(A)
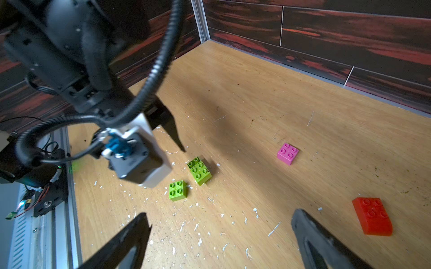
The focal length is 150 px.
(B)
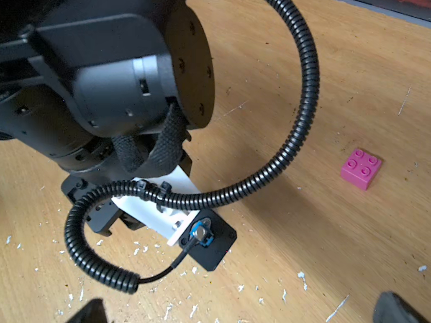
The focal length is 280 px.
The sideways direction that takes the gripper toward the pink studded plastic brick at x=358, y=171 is right.
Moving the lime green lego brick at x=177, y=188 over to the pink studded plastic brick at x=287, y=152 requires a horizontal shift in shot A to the right.
